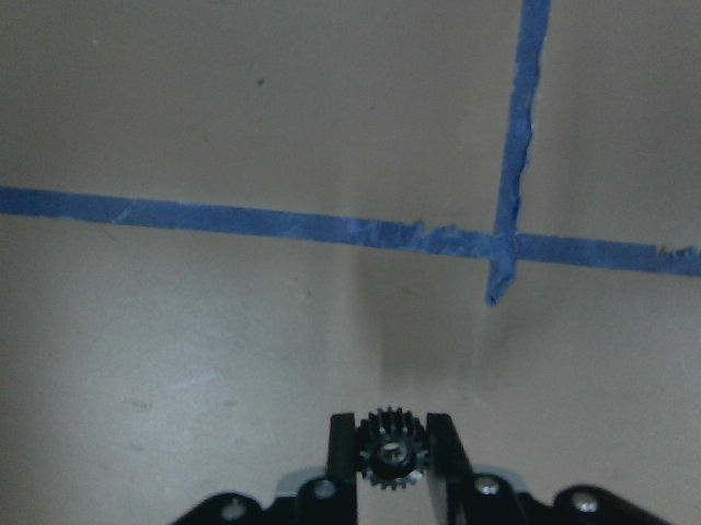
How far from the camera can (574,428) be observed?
19.2 centimetres

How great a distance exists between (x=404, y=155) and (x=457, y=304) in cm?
5.8

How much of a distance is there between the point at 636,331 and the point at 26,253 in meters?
0.229

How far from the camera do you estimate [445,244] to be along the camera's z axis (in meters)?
0.186

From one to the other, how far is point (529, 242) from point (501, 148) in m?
0.036

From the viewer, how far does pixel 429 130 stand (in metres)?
0.183

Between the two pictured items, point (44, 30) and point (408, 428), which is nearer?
point (408, 428)

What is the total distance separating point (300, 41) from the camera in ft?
0.593

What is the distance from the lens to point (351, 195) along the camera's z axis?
0.608 ft

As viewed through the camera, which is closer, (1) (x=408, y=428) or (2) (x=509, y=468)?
(1) (x=408, y=428)

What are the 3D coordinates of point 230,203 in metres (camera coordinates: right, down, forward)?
(-0.045, -0.021, 0.186)

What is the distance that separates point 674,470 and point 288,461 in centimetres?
14.8

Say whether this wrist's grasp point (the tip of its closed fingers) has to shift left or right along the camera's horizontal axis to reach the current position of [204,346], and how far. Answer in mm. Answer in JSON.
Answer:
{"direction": "left", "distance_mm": 68}

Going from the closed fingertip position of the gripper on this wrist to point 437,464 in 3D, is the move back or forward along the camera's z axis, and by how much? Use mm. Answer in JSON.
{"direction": "back", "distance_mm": 27}

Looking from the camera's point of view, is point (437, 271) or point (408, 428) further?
point (437, 271)

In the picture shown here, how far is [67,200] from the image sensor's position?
187 millimetres

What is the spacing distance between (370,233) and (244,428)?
8.8 centimetres

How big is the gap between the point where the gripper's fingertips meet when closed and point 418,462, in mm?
12

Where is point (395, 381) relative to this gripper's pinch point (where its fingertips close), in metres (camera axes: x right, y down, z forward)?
(0.004, -0.013, 0.031)

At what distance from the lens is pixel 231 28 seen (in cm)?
18.1

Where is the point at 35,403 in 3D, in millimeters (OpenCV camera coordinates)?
(-122, 54, 195)

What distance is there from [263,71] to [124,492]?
0.169 meters

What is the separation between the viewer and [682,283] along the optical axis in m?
0.187

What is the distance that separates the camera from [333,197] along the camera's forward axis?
0.186 meters

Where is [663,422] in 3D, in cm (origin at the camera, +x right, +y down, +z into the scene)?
(11.7, 6.1, 19.2)
